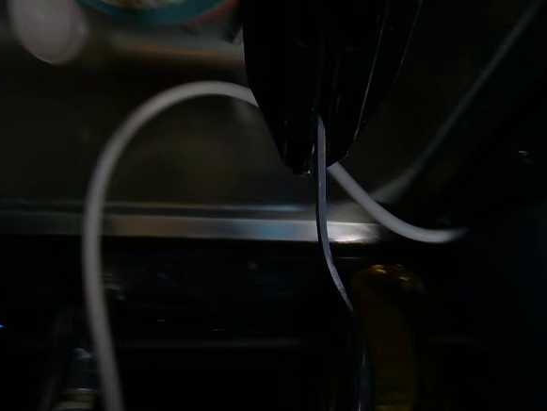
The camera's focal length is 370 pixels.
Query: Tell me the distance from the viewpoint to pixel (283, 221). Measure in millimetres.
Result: Roughly 322 mm.
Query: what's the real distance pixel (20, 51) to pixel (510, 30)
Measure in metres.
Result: My estimate is 0.401 m.
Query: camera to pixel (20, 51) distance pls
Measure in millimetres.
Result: Somewhere near 356 mm.
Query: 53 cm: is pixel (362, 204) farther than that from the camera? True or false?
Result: false
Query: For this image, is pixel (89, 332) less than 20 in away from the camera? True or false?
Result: true
